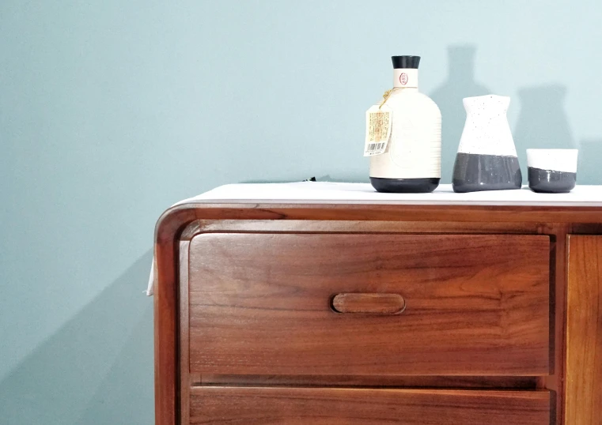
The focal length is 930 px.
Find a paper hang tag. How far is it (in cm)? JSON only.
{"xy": [377, 129], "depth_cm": 133.2}
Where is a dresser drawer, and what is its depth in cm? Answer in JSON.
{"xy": [369, 302], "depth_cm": 118.8}
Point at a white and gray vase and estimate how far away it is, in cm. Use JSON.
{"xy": [486, 148], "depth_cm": 135.3}
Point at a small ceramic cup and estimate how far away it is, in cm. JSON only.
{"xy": [552, 170], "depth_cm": 132.7}
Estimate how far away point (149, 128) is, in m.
1.67
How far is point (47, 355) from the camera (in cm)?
171.3
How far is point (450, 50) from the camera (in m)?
1.63
